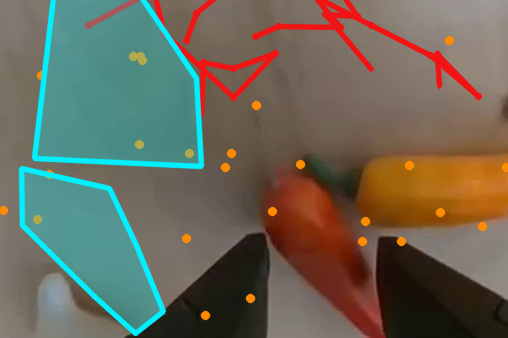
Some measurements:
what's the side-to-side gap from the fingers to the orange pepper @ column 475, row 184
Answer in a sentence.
The left/right displacement of the orange pepper @ column 475, row 184 relative to the tool tip is 29 millimetres right.
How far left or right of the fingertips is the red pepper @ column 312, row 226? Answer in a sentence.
I need to move sideways to line up with the red pepper @ column 312, row 226, and the move is 3 millimetres left.
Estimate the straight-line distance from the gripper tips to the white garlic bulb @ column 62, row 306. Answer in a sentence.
From the end effector fingertips to the white garlic bulb @ column 62, row 306 it is 67 millimetres.
